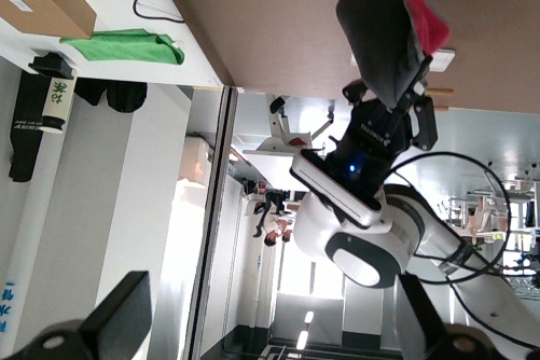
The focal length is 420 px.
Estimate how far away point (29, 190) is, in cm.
231.9
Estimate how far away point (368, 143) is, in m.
0.553
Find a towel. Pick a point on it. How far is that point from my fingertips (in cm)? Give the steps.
Where the fingertips would meet: at (277, 281), depth ≈ 16.4 cm
Towel: at (125, 44), depth ≈ 109.5 cm
Ahead = object depth − fingertip depth = 109.5 − 16.4 = 93.1 cm
Right of the fingertips ≈ -46.1 cm
Down from the fingertips ≈ -28.5 cm
Total distance = √(ahead² + right² + down²) = √(93.1² + (-46.1)² + (-28.5)²) = 107.7 cm
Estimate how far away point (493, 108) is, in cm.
130.4
